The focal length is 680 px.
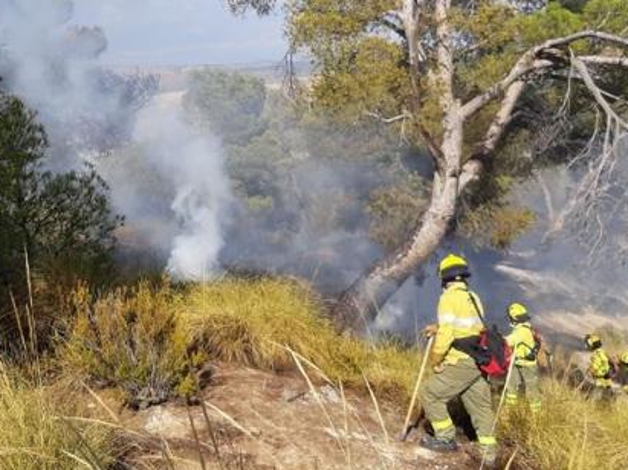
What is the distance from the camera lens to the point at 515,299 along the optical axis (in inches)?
968

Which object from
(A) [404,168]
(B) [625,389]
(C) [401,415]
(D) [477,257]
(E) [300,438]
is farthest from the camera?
(D) [477,257]

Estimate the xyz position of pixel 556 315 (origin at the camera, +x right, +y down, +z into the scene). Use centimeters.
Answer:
(847, 280, 2319)

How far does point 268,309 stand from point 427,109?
14.1ft

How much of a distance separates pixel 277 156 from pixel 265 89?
8273mm

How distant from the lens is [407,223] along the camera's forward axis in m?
19.4

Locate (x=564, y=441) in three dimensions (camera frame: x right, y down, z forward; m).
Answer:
(1.71, 1.41, 4.53)

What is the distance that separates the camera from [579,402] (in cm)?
525

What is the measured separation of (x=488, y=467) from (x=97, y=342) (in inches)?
114

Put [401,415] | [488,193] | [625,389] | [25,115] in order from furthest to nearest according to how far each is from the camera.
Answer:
[488,193], [625,389], [25,115], [401,415]

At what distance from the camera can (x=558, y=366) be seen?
525 inches

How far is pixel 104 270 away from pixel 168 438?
2.86 meters

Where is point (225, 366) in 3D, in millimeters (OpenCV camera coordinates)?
(-724, 1085, 5617)

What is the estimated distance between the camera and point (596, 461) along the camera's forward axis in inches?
177

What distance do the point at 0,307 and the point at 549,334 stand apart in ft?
54.9

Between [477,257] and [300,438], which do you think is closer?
[300,438]

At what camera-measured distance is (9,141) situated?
20.2ft

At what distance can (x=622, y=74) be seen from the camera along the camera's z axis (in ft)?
35.0

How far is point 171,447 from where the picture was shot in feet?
12.9

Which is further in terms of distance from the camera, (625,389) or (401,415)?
(625,389)

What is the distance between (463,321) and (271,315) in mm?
2053

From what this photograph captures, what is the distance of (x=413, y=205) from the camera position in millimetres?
19110

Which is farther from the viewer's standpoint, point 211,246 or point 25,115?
point 211,246
